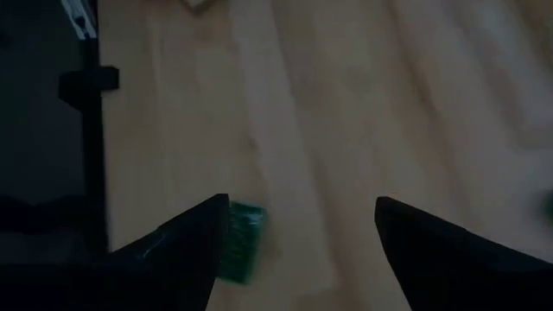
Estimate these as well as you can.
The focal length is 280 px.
the green brick offset from gripper (L/R) (centimeters; count right as positive): -4.2
gripper advance to level with the green brick (centimeters): 9.2
